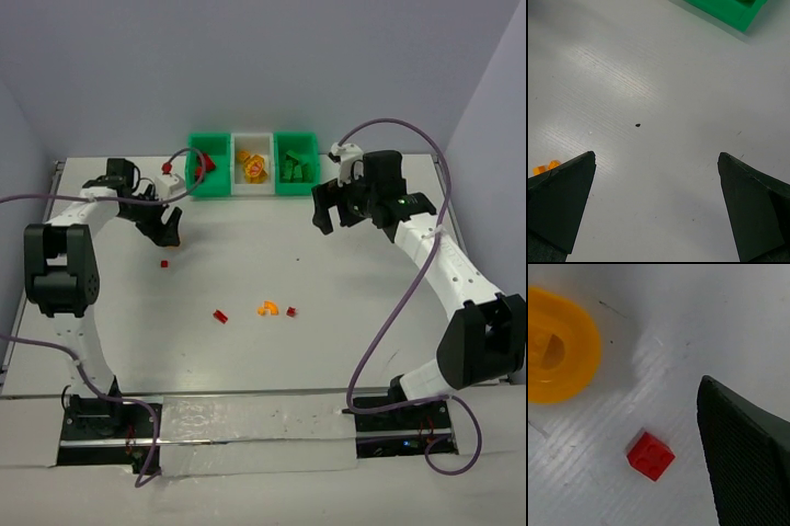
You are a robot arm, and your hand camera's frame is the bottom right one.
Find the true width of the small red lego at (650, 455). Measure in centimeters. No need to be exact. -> Approximately 2 cm.
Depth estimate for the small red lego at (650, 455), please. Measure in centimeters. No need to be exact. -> The small red lego at (650, 455) sits about 20 cm away.
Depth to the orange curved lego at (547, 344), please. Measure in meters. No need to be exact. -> Its depth is about 0.18 m.
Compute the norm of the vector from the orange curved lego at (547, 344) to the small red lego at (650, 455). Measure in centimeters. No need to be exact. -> Roughly 7 cm.
